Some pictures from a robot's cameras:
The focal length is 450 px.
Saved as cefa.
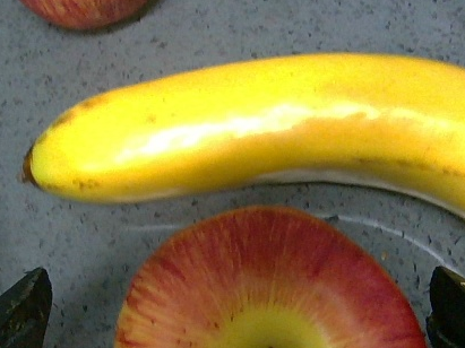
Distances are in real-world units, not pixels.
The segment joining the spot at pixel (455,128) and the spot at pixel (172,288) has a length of 9.1 cm.
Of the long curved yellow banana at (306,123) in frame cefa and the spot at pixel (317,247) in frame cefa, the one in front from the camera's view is the spot at pixel (317,247) in frame cefa.
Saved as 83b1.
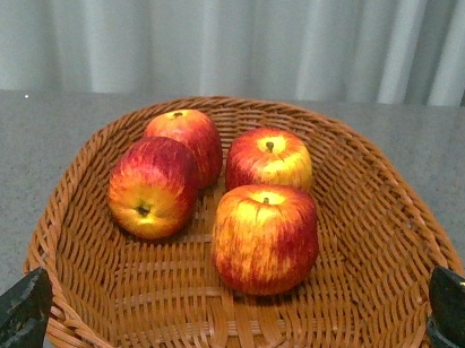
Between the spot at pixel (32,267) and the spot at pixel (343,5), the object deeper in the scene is the spot at pixel (343,5).
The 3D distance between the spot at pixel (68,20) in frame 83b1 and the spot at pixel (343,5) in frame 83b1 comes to 38.5 cm.
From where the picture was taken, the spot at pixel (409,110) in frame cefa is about 13.1 cm away.
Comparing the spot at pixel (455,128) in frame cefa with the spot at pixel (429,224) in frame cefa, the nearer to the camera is the spot at pixel (455,128) in frame cefa.
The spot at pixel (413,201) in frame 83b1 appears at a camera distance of 30.0 cm.
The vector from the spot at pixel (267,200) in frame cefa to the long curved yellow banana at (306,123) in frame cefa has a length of 3.8 cm.
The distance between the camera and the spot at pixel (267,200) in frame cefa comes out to 15.9 cm.
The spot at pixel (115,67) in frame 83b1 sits 64.7 cm from the camera.
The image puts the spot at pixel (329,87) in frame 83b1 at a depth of 68.2 cm.
